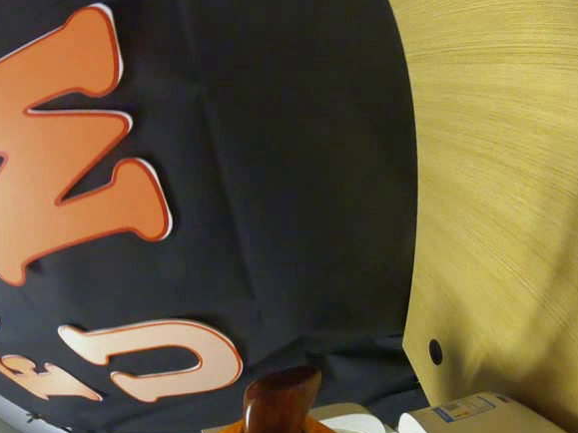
> Now find how far the spot at pixel (57,159) is from the spot at pixel (397,358). [millimetres]
789 mm.
> Find which of the spot at pixel (368,69) and the spot at pixel (44,79) lies farther from the camera.
The spot at pixel (368,69).
> Measure the spot at pixel (44,79) to the spot at pixel (531,200), straight line. [millimetres]
567 mm.
> Guess how far the spot at pixel (57,159) is from the lens. [millimetres]
301 mm.
> If you measured straight from the spot at pixel (264,139) to the spot at pixel (514,154) with a ruler, what would you get? [millimetres]
294 mm.
